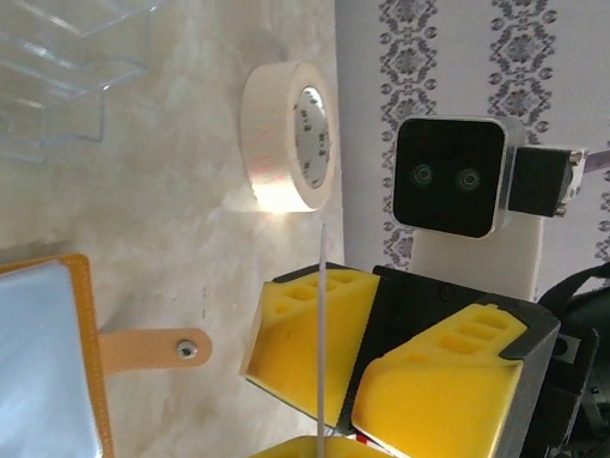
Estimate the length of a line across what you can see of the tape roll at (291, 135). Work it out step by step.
Actual size ≈ 11.1 cm
Edge pixels: (280, 63), (295, 212)
Size in the image = √((295 - 280)² + (212 - 63)²) = 150 px
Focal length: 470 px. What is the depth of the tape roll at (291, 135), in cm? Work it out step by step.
Distance from the camera = focal length × actual size / size in the image = 470 × 11.1 / 150 = 34.8 cm
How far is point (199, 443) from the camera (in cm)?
30.7
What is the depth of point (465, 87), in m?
0.57
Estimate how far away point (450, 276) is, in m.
0.19
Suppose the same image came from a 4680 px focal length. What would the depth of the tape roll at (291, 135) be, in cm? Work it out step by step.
Distance from the camera = focal length × actual size / size in the image = 4680 × 11.1 / 150 = 346.3 cm
